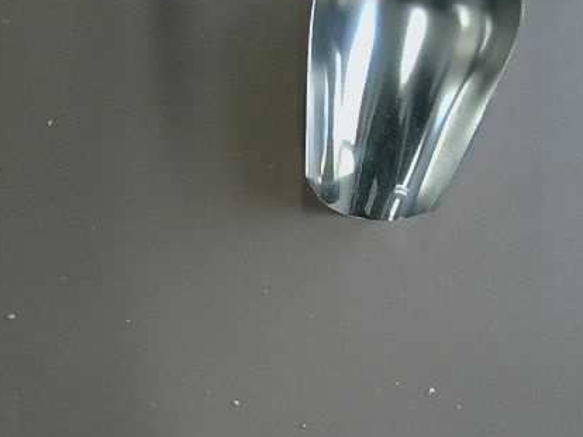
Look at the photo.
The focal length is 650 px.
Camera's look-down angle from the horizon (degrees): 85
